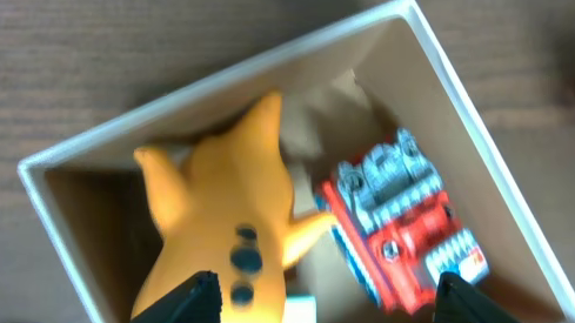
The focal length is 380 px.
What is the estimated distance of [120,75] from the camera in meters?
0.26

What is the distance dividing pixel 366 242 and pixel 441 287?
0.419ft

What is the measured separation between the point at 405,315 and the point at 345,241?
79mm

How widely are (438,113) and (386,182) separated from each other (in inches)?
1.87

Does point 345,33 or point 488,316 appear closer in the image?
point 488,316

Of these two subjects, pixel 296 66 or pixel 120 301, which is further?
pixel 296 66

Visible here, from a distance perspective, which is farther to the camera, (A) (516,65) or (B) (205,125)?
(A) (516,65)

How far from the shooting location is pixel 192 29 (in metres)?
0.27

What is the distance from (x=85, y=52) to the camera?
0.26 m

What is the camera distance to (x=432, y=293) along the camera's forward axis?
7.51 inches

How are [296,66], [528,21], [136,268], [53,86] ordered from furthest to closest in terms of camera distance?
[528,21] → [53,86] → [136,268] → [296,66]

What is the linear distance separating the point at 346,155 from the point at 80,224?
0.546 ft

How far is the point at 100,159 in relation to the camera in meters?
0.19

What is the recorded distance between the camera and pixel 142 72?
263 mm

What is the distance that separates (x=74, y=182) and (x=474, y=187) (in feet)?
0.66

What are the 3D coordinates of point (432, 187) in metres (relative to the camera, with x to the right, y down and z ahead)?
(0.081, 0.015, 0.208)

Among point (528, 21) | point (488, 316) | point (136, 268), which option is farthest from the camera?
point (528, 21)

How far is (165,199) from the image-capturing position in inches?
7.13

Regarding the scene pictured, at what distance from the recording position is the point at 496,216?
0.635ft

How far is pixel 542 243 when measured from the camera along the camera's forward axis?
0.564 ft

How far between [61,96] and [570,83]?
0.39m

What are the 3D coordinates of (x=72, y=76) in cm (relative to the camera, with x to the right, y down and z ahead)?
(-13.8, -5.5, 25.8)

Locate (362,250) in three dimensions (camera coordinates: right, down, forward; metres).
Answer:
(0.045, 0.053, 0.225)
